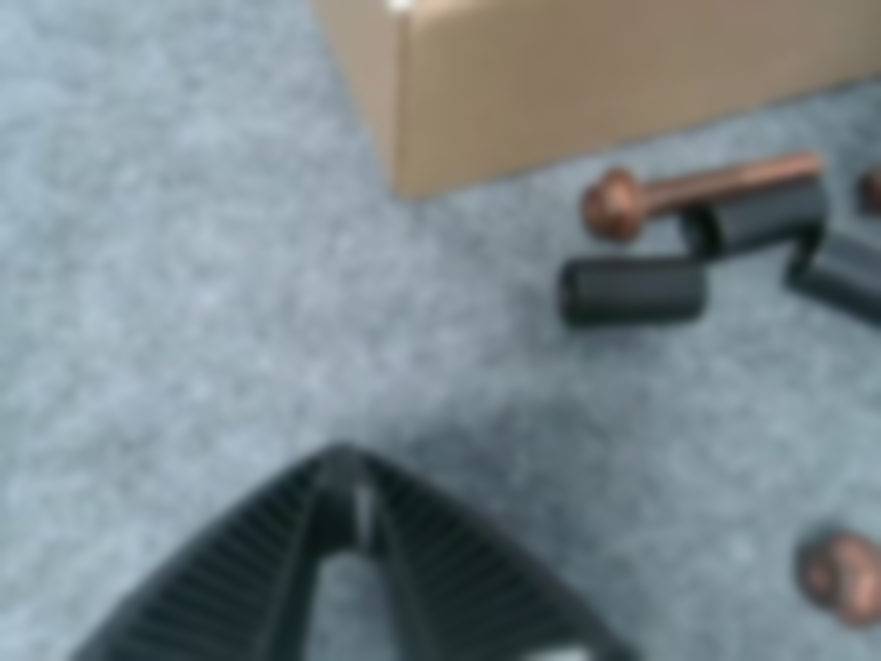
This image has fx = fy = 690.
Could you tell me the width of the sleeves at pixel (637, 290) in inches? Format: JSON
{"result_in": 0.7}
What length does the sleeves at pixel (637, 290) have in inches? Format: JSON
{"result_in": 1.4}
